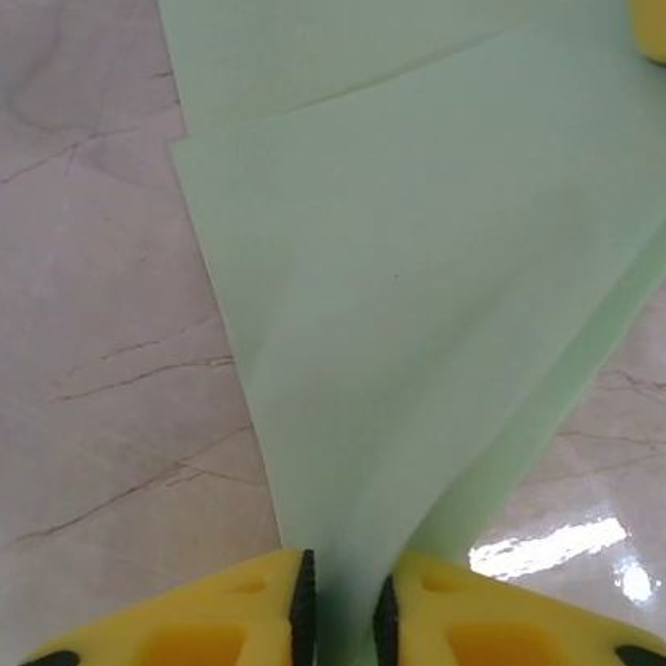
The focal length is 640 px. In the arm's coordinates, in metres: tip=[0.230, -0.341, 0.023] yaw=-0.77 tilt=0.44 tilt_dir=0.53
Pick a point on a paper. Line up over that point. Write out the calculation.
Paper: at (436, 242)
Going straight down, the gripper lands at: (339, 569)
Offset right in the picture ≈ 0.016 m
Offset up in the picture ≈ 0.050 m
Picture right, in the arm's axes = (cos(yaw), sin(yaw)) = (cos(-0.77), sin(-0.77)) = (0.718, -0.696)
Picture up, in the arm's axes = (-sin(yaw), cos(yaw)) = (0.696, 0.718)
Move = offset right × picture right + offset up × picture up = 0.016 × (0.718, -0.696) + 0.050 × (0.696, 0.718) = (0.046, 0.025) m
Goal = tip + move = (0.230, -0.341) + (0.046, 0.025) = (0.276, -0.316) m
Length of the move = √(0.046² + 0.025²) = 0.052 m
Lined up to begin with (within 0.02 m)? 0.052 ≥ 0.02, so no
